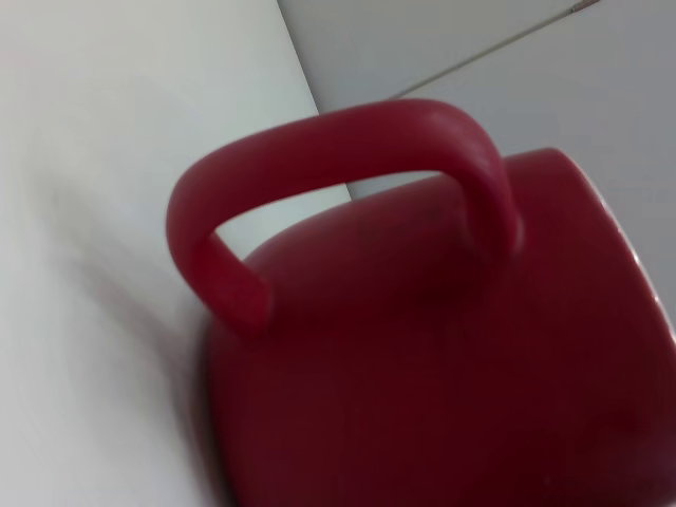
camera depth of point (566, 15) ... 19 in
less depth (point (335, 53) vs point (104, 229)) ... Point (104, 229)
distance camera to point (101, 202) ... 6 in
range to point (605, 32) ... 19 in
